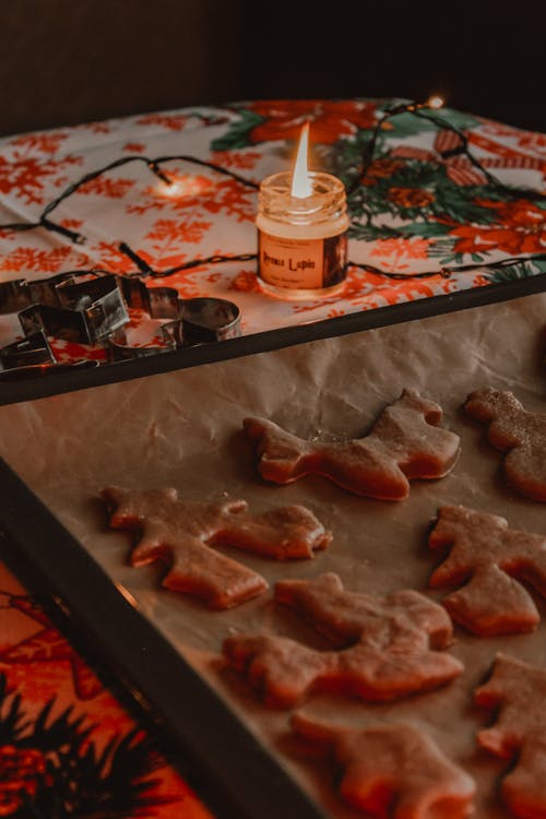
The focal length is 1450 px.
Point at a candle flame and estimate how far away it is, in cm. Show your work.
Location: (301, 167)
Edges: (299, 198), (306, 122)
Size in pixels = √((306 − 299)² + (198 − 122)²) = 76 px
Actual size ≈ 3.8 cm
Distance = focal length × actual size ÷ size in pixels = 1450 × 3.8 ÷ 76 = 72.5 cm
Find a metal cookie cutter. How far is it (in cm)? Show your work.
Location: (180, 322)
Edges: (109, 336), (239, 319)
Size in pixels = √((239 − 109)² + (336 − 319)²) = 131 px
Actual size ≈ 6.5 cm
Distance = focal length × actual size ÷ size in pixels = 1450 × 6.5 ÷ 131 = 71.9 cm
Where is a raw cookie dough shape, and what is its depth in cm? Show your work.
Location: (358, 642)
Edges: (225, 653), (450, 640)
Size in pixels = √((450 − 225)² + (653 − 640)²) = 225 px
Actual size ≈ 8.2 cm
Distance = focal length × actual size ÷ size in pixels = 1450 × 8.2 ÷ 225 = 52.8 cm
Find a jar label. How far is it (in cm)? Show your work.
Location: (301, 261)
Edges: (259, 260), (346, 262)
Size in pixels = √((346 − 259)² + (262 − 260)²) = 87 px
Actual size ≈ 4.4 cm
Distance = focal length × actual size ÷ size in pixels = 1450 × 4.4 ÷ 87 = 73.3 cm
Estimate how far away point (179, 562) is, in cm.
56.3
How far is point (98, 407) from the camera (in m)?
0.621
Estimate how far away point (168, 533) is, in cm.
57.7
